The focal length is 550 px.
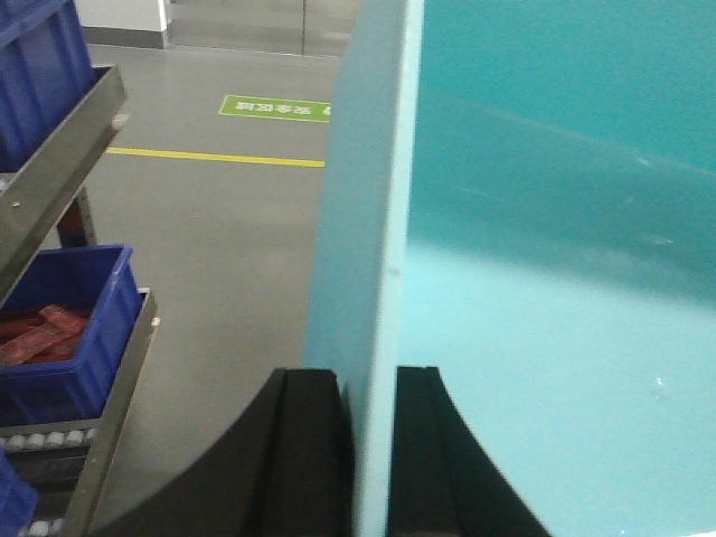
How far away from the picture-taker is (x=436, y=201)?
0.24 m

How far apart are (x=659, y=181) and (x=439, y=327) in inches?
4.83

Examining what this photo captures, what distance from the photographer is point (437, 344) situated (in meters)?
0.22

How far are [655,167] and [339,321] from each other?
185 mm

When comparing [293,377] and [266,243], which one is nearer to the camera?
[293,377]

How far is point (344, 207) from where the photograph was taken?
0.589 feet

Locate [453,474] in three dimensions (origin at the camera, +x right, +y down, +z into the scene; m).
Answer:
(0.016, 0.033, 0.079)

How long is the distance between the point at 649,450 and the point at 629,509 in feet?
0.08

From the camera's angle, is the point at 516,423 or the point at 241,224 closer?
the point at 516,423

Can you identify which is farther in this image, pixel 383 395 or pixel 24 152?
pixel 24 152

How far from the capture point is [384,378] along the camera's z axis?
9.2cm

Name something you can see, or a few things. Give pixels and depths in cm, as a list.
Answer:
- pale turquoise blue bin (537,280): 23.3 cm

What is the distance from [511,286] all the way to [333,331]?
108 mm

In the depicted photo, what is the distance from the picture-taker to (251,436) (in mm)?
88

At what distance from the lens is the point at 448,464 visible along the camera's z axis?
81 millimetres

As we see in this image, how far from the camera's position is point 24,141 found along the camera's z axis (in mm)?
707

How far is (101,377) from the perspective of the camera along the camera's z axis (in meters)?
1.11

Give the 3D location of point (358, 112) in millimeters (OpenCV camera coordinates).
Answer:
(5, -45, 185)
